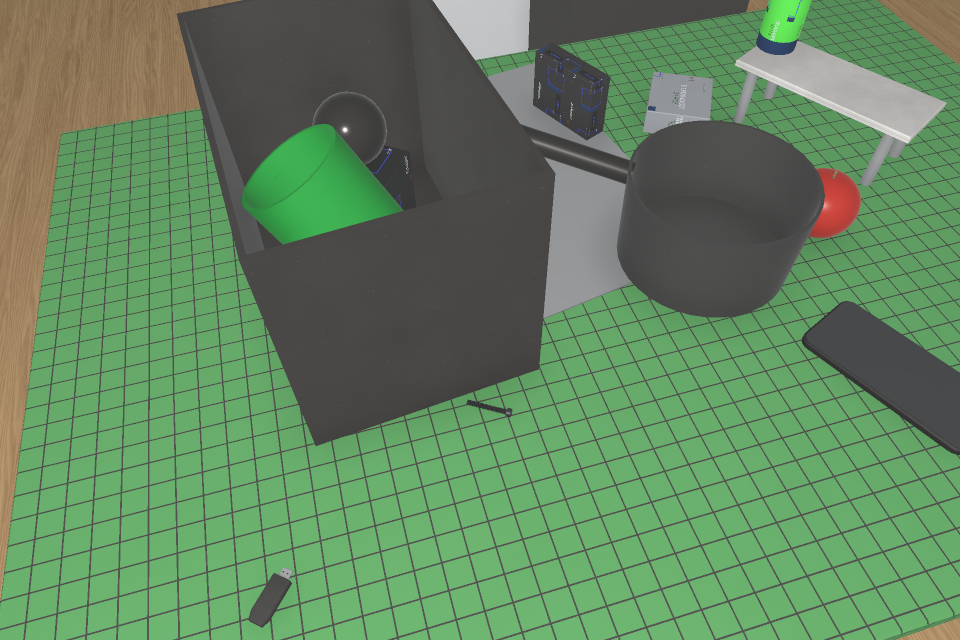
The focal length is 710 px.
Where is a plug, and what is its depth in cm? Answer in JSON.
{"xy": [270, 598], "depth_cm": 50.1}
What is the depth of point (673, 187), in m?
0.742
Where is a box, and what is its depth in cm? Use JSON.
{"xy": [570, 90], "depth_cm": 79.5}
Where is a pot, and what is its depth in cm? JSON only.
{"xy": [709, 203], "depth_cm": 74.5}
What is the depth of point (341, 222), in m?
0.513
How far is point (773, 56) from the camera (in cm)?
79.2
